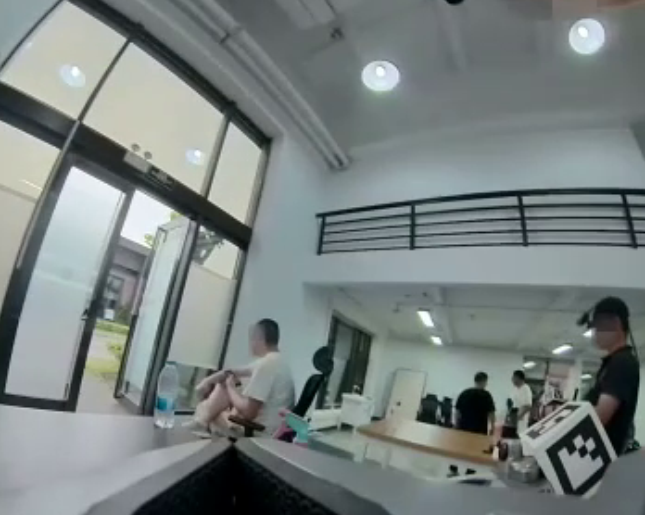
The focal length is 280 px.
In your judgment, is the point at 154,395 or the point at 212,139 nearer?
the point at 154,395

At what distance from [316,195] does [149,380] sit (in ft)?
13.016

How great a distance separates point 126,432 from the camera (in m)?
0.503

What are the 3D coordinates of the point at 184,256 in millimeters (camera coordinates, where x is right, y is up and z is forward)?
(-1516, 44, 2870)

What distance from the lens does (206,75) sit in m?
3.321

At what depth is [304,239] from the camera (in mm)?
4627

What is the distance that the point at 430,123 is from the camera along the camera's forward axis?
15.449 ft

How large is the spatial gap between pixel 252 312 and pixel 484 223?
330.6cm

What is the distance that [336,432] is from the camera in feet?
17.660

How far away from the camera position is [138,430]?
1.784ft

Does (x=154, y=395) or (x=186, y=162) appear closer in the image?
(x=154, y=395)

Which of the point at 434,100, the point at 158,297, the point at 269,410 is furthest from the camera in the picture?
the point at 434,100

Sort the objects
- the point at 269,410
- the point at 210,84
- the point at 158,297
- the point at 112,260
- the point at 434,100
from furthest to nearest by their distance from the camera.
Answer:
1. the point at 434,100
2. the point at 210,84
3. the point at 158,297
4. the point at 112,260
5. the point at 269,410

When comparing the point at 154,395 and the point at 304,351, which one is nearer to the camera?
the point at 154,395

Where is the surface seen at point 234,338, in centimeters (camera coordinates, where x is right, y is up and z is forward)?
(-110.4, -103.7, 337.6)

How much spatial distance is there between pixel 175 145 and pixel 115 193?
0.990m

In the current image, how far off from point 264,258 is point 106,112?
2.542 m

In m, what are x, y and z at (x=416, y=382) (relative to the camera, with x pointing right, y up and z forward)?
(2.529, -3.087, 6.935)

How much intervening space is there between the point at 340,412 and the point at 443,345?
320.1cm

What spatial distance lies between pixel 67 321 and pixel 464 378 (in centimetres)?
790.2

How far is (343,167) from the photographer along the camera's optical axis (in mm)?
5321

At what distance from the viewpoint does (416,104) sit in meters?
4.548

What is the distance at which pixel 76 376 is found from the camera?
1684mm
